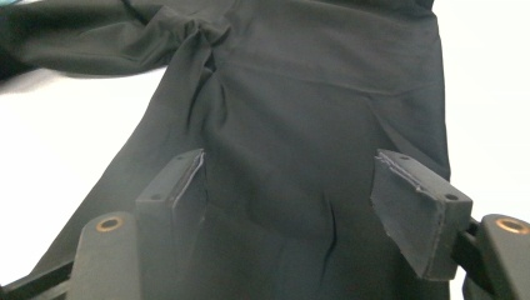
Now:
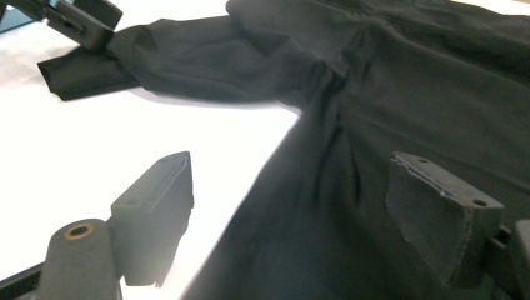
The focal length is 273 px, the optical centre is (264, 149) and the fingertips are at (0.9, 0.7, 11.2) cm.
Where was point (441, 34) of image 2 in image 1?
out of view
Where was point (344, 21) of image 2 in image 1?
out of view
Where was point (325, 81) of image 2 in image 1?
[191, 36]
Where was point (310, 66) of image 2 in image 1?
[183, 28]
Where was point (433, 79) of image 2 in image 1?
[305, 24]
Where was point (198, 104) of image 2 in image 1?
[94, 80]
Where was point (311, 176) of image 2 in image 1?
[183, 114]
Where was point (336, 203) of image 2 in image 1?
[203, 130]
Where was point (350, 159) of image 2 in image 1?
[220, 97]
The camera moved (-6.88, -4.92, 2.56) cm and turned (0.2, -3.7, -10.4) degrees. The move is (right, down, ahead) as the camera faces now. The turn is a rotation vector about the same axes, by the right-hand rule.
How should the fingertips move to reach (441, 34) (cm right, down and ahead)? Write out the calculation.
In image 1: out of view, so can't triangulate
Depth by eye ≈ 26.5 cm
Right of the camera ≈ 17.4 cm
Down from the camera ≈ -11.3 cm
From the fingertips = (right, down, depth) - fingertips = (17.4, -11.3, 26.5) - (0.9, 0.7, 11.2) = (16.5, -12.0, 15.3) cm
Would closing now pinch that exact spot? no
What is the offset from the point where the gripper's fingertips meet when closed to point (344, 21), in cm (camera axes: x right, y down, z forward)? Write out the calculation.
In image 1: out of view, so can't triangulate
Depth by eye ≈ 27.9 cm
Right of the camera = (x - centre x) * depth / focal length = (344 - 264) * 27.9 / 273 = 8.2 cm
Down from the camera = (y - centre y) * depth / focal length = (21 - 149) * 27.9 / 273 = -13.1 cm
From the fingertips = (right, down, depth) - fingertips = (8.2, -13.1, 27.9) - (0.9, 0.7, 11.2) = (7.3, -13.8, 16.7) cm
Would closing now pinch that exact spot? no
